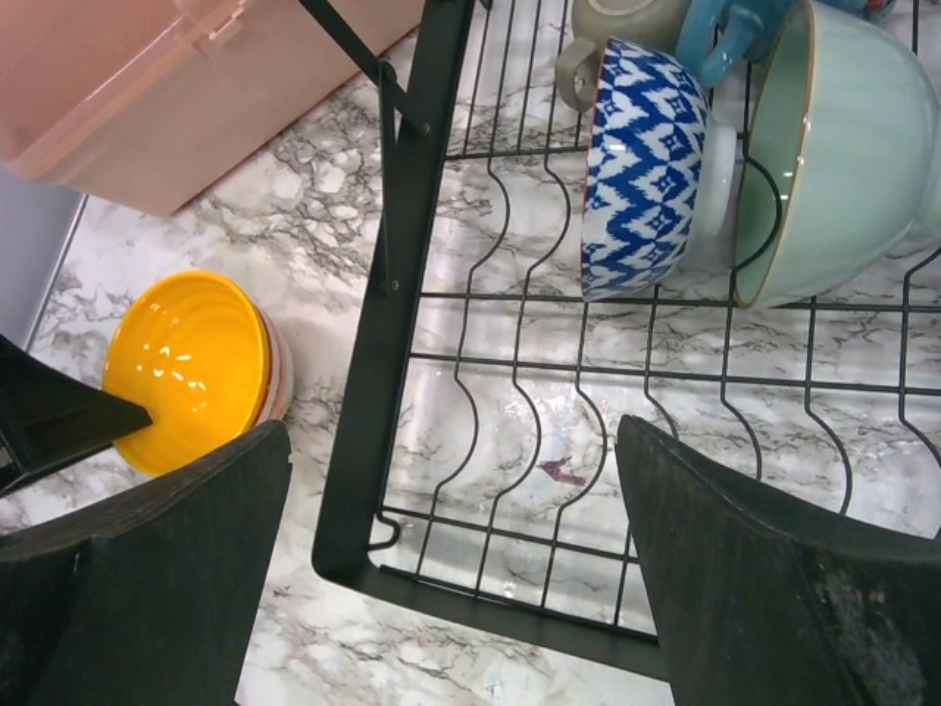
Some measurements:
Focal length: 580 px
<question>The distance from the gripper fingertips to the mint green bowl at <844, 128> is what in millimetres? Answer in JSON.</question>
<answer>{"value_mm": 160}</answer>
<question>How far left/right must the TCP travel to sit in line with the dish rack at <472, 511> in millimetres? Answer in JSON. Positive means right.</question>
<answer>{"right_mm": 6}</answer>
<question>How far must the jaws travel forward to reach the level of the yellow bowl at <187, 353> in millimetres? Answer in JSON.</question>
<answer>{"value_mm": 171}</answer>
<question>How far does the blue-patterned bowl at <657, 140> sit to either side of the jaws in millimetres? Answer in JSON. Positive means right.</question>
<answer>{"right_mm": 76}</answer>
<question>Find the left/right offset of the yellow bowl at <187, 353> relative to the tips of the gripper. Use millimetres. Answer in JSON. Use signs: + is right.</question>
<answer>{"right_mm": -186}</answer>
